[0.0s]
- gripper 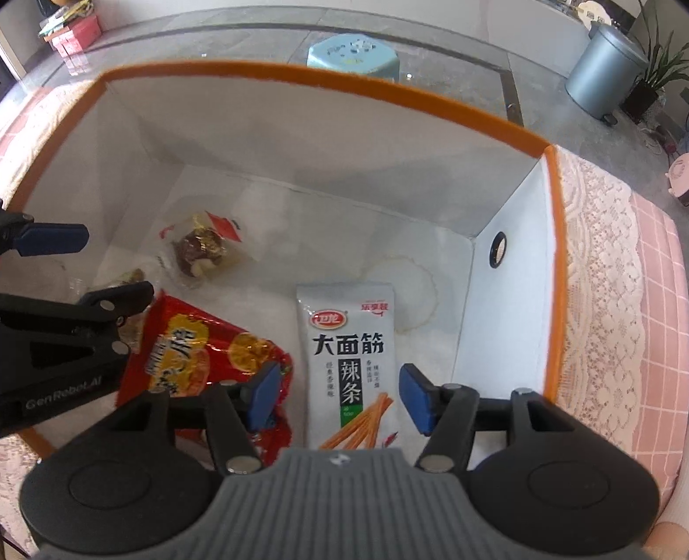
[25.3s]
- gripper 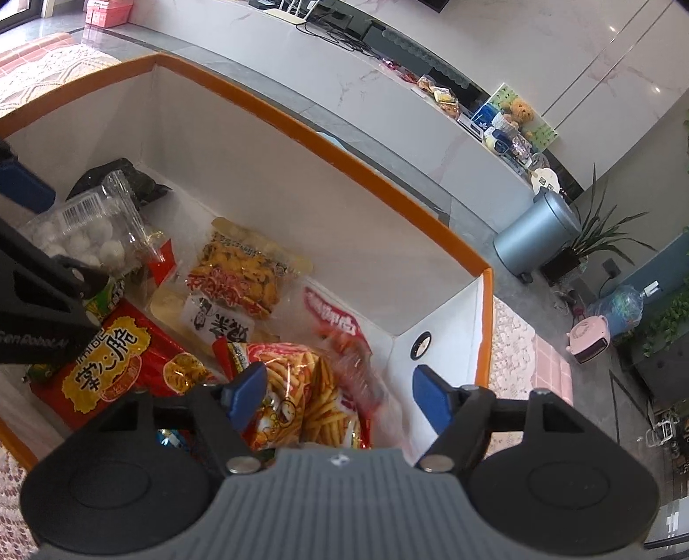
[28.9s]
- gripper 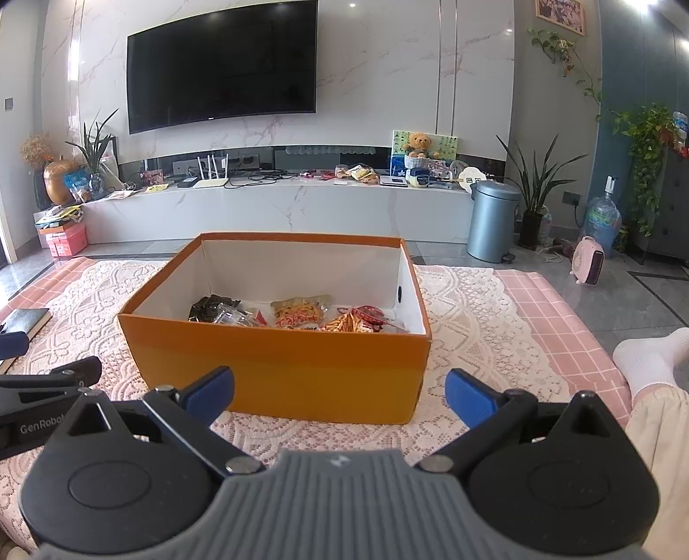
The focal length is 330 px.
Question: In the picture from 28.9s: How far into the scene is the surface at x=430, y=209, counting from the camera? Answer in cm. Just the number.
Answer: 170.1

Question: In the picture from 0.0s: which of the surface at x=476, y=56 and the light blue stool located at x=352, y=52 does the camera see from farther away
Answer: surface at x=476, y=56

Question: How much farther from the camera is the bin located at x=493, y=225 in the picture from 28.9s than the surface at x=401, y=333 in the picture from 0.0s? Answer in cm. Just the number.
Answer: 131.5

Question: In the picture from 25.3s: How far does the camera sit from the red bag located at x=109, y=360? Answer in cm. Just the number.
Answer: 13.7

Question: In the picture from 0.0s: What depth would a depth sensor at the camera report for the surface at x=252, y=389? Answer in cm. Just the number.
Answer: 9.6

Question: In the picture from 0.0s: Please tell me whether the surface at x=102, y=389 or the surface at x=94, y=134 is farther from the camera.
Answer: surface at x=94, y=134

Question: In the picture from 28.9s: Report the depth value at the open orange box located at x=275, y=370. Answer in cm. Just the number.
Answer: 27.1

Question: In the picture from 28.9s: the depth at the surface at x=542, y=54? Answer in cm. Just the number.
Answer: 141.3

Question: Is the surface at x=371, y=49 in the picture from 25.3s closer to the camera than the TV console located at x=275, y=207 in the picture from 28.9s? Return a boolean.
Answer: True

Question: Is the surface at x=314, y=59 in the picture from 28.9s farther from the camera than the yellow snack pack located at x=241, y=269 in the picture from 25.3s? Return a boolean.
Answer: True

